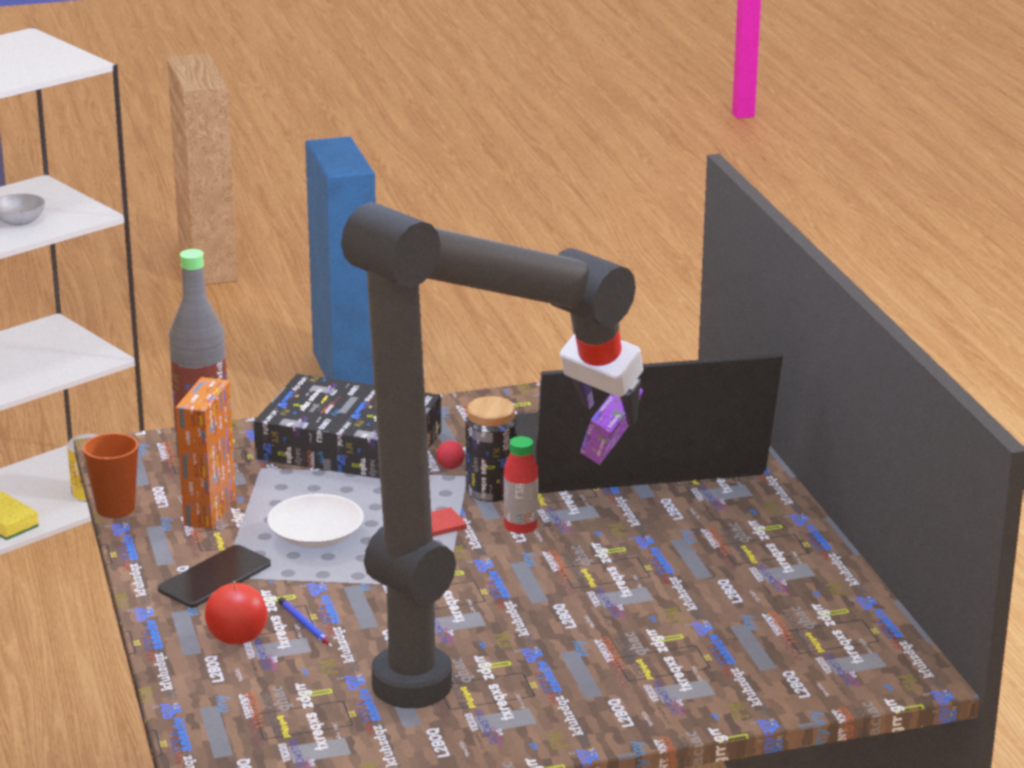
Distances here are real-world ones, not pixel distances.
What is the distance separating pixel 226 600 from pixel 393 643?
0.231 meters

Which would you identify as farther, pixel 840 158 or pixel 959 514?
pixel 840 158

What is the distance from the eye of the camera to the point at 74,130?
20.350ft

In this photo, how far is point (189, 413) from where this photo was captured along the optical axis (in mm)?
2988

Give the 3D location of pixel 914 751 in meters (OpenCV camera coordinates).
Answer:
(0.506, 0.462, 2.916)

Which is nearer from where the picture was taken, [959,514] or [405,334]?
[405,334]

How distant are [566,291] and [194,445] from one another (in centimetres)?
64.5

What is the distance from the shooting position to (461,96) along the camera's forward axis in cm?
646.1

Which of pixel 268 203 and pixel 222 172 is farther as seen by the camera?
pixel 268 203

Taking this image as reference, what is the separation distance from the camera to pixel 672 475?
3.171 meters

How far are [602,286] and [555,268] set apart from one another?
2.47 inches

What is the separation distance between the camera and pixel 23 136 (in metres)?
6.160

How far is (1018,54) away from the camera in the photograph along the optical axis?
6816 millimetres

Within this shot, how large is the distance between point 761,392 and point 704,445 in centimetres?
11.1

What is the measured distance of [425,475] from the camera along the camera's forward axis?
8.474 feet

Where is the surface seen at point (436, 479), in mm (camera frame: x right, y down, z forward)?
(-104, 131, 3183)

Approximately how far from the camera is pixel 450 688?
271.3cm

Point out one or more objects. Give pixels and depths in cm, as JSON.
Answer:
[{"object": "pen", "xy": [303, 621], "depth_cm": 284.2}]
